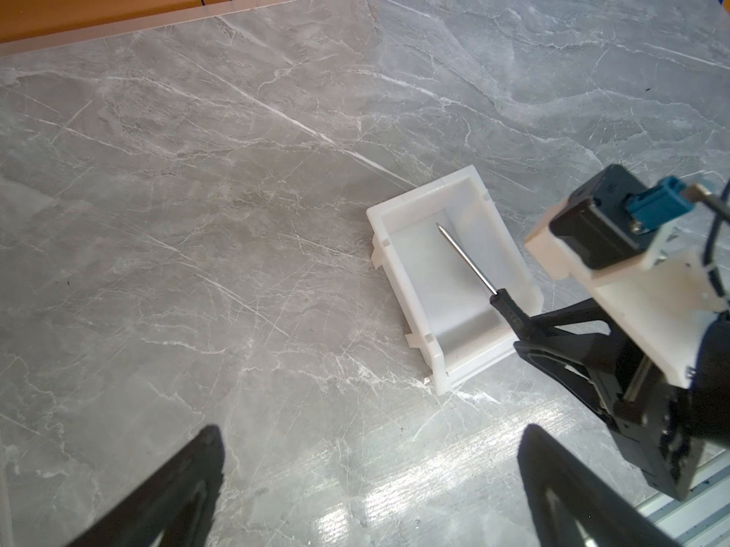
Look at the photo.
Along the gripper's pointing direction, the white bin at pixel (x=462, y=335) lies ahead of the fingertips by 22cm.
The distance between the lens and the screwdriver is 25cm.
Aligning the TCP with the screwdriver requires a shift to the right.
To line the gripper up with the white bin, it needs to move 9cm right.
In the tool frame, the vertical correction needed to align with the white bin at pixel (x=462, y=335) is 13cm down.
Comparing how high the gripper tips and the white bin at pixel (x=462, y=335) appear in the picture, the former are lower.
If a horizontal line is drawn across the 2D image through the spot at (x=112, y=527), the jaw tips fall above it.
